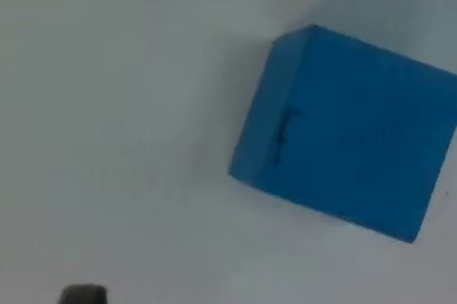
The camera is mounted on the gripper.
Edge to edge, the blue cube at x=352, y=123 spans sixty-two millimetres.
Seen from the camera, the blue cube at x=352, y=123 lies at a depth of two hundred twenty-nine millimetres.
